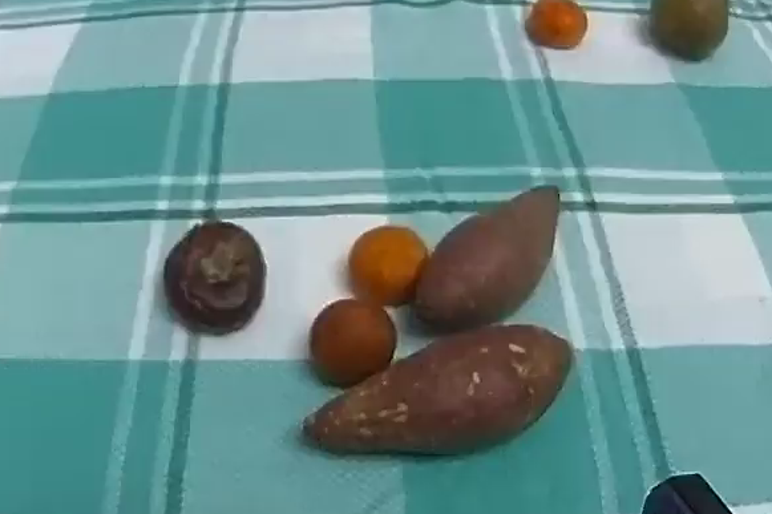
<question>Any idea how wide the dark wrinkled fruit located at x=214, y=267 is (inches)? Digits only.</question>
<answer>1.6</answer>
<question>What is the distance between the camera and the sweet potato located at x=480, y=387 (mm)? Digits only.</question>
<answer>257</answer>
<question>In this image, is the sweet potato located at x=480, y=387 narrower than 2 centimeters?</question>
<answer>No.</answer>
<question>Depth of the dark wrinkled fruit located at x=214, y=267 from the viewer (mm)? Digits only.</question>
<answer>316</answer>
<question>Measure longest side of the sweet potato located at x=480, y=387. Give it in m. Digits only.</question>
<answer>0.093</answer>
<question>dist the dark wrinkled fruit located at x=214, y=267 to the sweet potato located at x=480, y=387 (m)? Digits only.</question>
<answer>0.114</answer>
